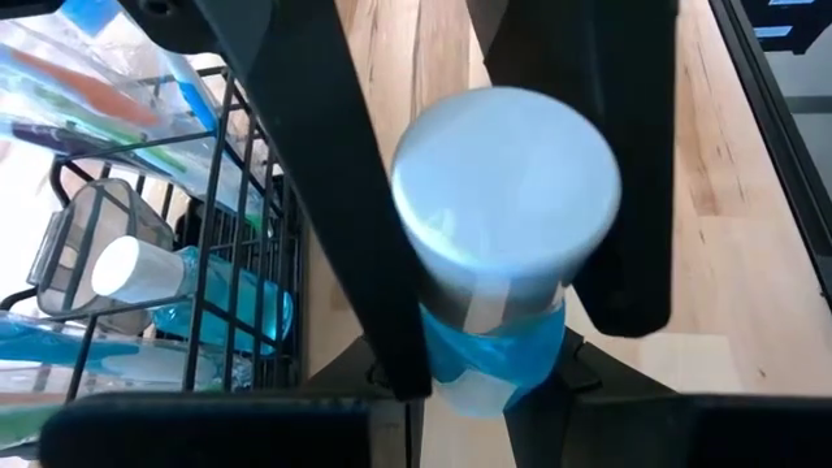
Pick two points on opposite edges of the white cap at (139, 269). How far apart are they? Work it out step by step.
True size ≈ 2.1 cm
Edge pixels: (127, 301), (149, 244)
Size in the image = sqrt((149 - 127)^2 + (301 - 244)^2) = 61 px
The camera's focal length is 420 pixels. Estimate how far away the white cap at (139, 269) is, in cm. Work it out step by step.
Distance from the camera = focal length * true size / size in the image = 420 * 2.1 / 61 = 14.5 cm
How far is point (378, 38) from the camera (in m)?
0.347
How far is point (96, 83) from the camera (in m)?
0.146
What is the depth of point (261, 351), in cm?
19.8
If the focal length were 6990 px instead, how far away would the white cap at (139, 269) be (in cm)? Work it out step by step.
Distance from the camera = focal length * true size / size in the image = 6990 * 2.1 / 61 = 240.6 cm
